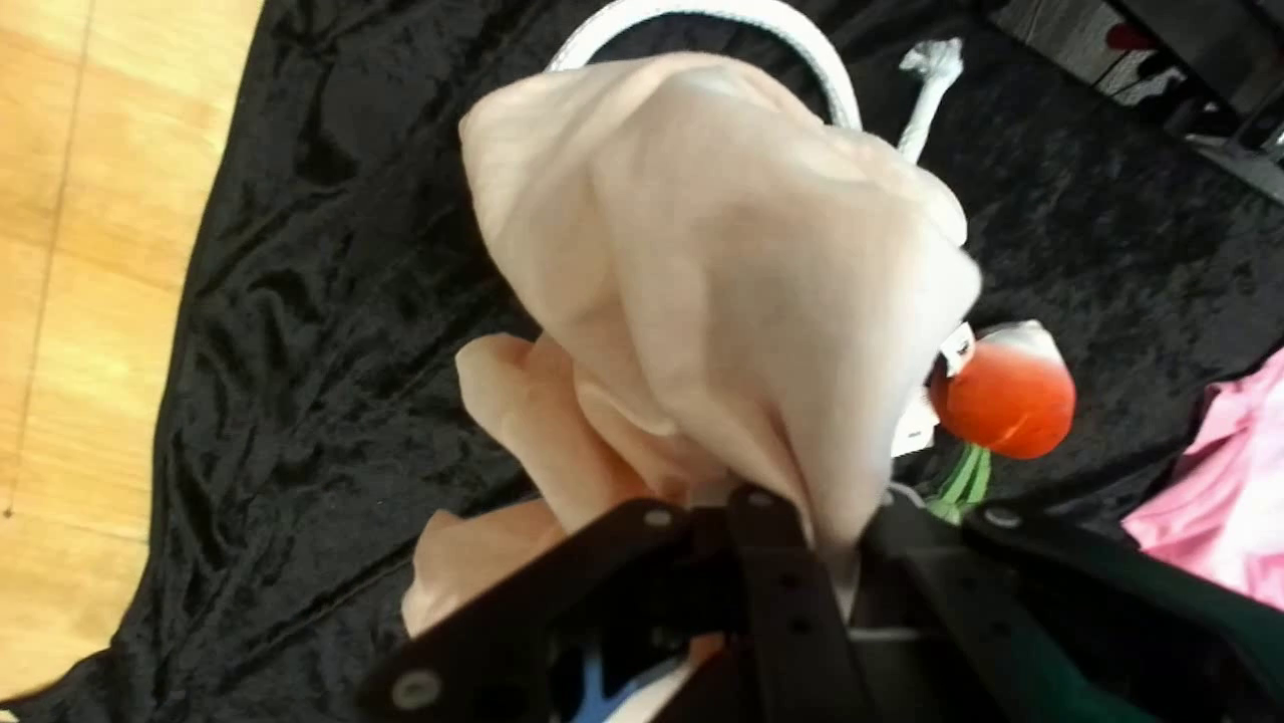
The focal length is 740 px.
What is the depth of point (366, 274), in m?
0.389
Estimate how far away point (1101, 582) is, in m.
0.105
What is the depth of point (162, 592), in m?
0.427
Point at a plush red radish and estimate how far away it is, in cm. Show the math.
Location: (1005, 403)
Endpoints: (977, 341), (1035, 457)
Apparent size = sqrt((1035 - 977)**2 + (457 - 341)**2) = 130 px
Physical size ~ 7.6 cm
Depth = focal length * physical size / apparent size = 740 * 7.6 / 130 = 43.3 cm
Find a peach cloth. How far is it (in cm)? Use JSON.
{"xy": [724, 239], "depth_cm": 14.3}
